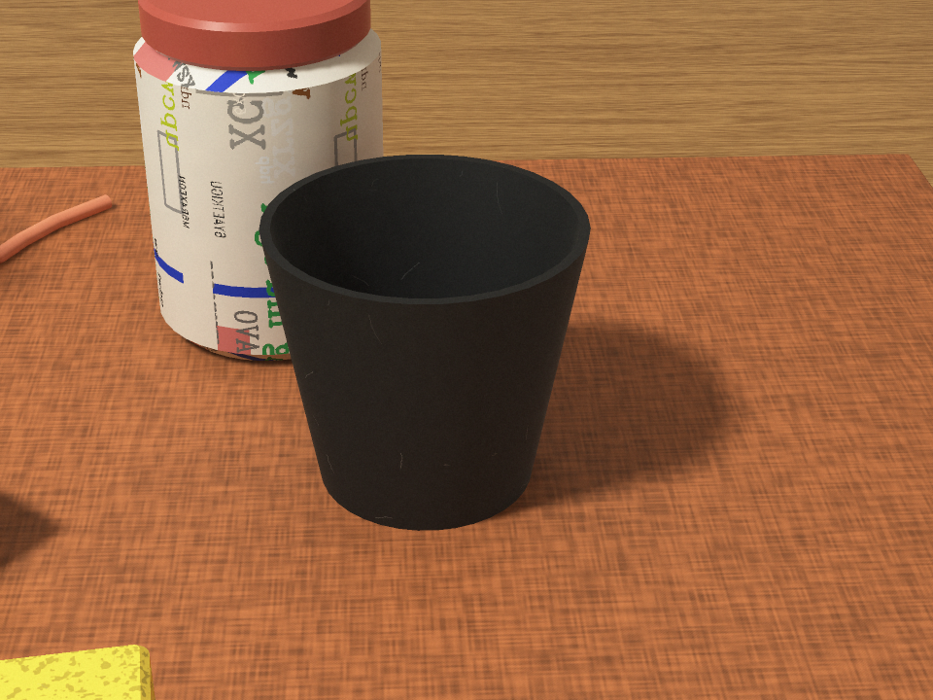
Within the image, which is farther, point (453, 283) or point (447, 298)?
point (453, 283)

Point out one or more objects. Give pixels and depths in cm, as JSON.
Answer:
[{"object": "jar", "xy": [243, 144], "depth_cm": 48.0}]

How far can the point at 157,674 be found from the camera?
0.398 metres

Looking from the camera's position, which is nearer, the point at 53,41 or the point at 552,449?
the point at 552,449

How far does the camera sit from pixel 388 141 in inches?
91.42

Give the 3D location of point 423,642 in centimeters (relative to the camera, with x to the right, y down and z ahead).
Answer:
(-1.1, 7.6, 41.0)

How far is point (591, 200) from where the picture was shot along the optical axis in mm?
635

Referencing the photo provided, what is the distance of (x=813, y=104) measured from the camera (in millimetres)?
2459

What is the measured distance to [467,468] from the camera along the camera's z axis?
17.18 inches

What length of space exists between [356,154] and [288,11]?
5.1 cm

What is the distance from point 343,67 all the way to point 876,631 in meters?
0.229

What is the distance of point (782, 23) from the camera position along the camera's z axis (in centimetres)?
277.5

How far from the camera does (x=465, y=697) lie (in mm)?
392

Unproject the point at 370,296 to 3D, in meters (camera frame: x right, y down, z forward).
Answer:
(-0.024, -0.014, 0.398)

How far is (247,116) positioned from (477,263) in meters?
0.083

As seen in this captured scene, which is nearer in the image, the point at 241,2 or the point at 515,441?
the point at 515,441

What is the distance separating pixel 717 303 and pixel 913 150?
1860 millimetres

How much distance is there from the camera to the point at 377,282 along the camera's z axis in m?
0.481
